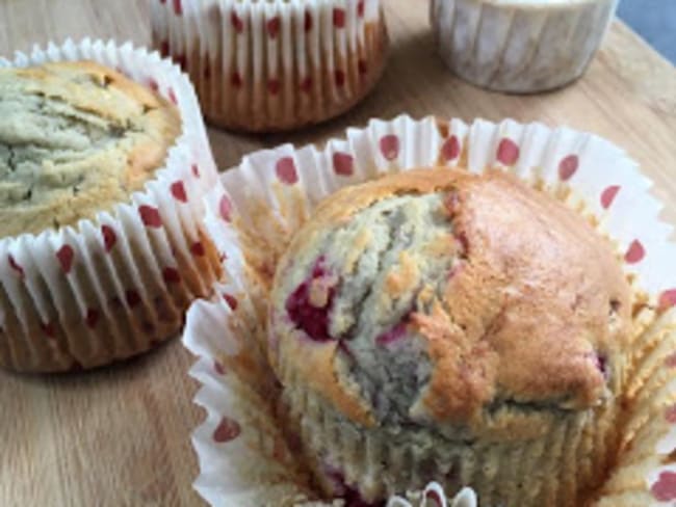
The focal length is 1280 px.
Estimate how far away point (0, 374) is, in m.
0.311
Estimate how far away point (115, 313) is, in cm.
29.8
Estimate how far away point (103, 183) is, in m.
0.291
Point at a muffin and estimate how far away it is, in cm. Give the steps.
Pixel: (452, 341)
Edge pixels: (275, 278), (618, 397)
Span in pixels = sqrt((618 - 275)^2 + (397 - 278)^2) = 363 px
True span: about 7.0 cm
Distance = focal length * true span / span in pixels = 1280 * 7.0 / 363 = 24.7 cm
